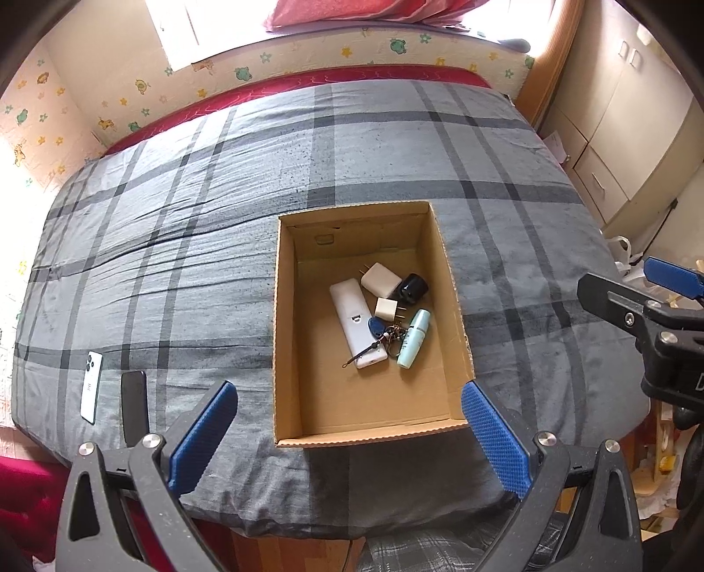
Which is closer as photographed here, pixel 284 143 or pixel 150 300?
pixel 150 300

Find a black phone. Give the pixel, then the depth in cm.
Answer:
[133,405], 36.3 cm

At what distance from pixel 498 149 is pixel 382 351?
1.981 ft

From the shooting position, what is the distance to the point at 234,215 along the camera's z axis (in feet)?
1.698

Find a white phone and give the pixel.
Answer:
(91, 381)

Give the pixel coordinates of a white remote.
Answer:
[352, 321]

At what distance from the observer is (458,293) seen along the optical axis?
408 mm

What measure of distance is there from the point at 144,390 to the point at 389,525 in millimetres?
465

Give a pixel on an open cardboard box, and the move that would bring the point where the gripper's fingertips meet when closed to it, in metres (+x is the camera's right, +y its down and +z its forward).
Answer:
(286,335), offset (-0.076, 0.004, 0.203)

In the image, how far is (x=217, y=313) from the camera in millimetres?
432

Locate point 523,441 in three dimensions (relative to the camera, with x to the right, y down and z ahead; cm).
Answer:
(5.6, 4.3, 6.4)

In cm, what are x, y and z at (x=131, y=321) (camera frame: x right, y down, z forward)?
(-45.1, 3.7, 43.4)

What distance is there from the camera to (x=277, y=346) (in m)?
0.293

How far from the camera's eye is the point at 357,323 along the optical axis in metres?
0.383

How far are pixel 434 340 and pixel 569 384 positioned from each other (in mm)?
258

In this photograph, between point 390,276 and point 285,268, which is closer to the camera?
point 285,268

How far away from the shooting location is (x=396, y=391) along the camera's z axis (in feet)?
1.178

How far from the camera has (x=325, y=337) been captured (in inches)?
15.56

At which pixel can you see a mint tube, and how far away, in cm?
(414, 339), 36.2 cm

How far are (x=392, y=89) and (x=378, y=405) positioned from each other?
2.849 feet

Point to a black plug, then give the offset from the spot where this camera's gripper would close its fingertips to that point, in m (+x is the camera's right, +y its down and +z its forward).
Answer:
(412, 288), offset (0.093, -0.057, 0.249)

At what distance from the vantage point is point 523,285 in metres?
0.399

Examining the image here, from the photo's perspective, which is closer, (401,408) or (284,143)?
(401,408)
